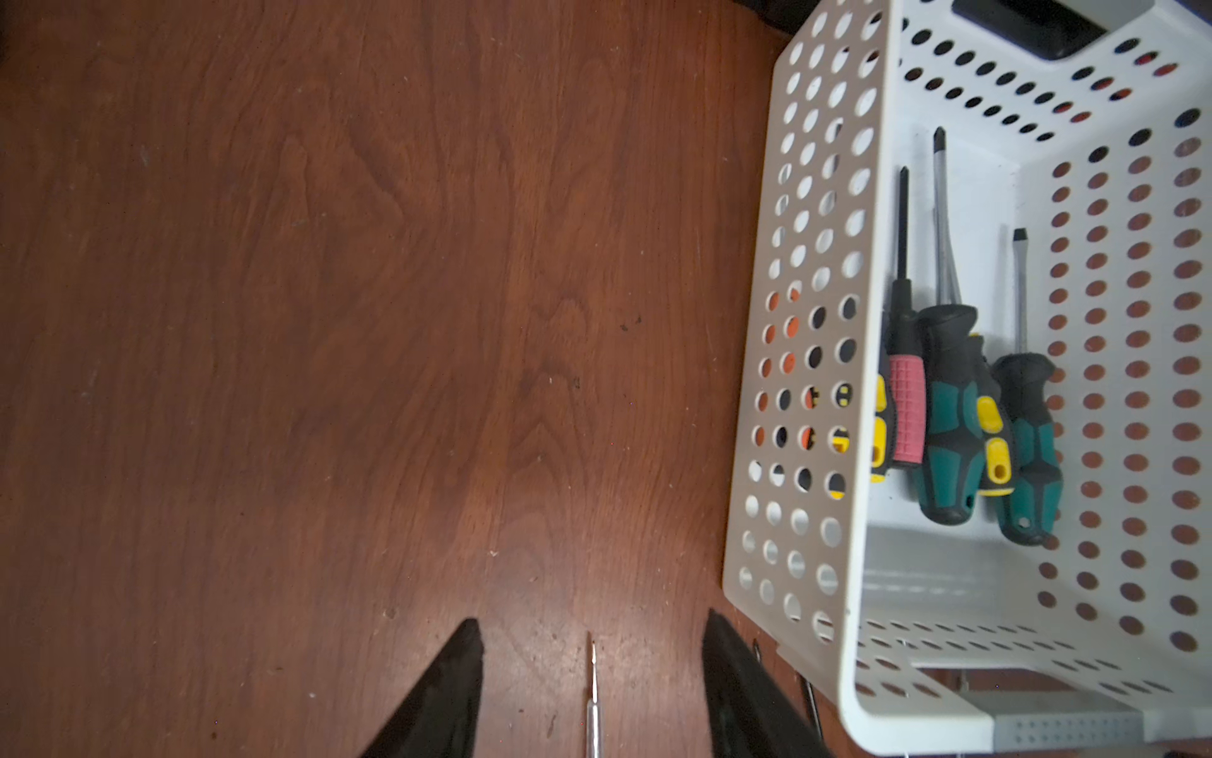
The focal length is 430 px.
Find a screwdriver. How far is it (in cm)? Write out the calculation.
Position in the image: (1024, 369)
Edges: (1020, 228), (1032, 545)
Apparent span = sqrt((1032 - 1020)**2 + (545 - 228)**2) = 317 px
True span ~ 17.5 cm
Distance = focal length * true span / apparent span = 430 * 17.5 / 317 = 23.7 cm
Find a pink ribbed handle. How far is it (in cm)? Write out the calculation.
Position in the image: (906, 364)
Edges: (906, 355), (910, 462)
Apparent span = sqrt((910 - 906)**2 + (462 - 355)**2) = 107 px
True span ~ 5.2 cm
Distance = focal length * true span / apparent span = 430 * 5.2 / 107 = 20.9 cm
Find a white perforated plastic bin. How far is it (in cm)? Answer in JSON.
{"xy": [881, 593], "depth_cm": 23.1}
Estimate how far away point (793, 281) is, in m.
0.185
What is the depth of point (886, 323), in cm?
23.1
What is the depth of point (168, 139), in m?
0.164
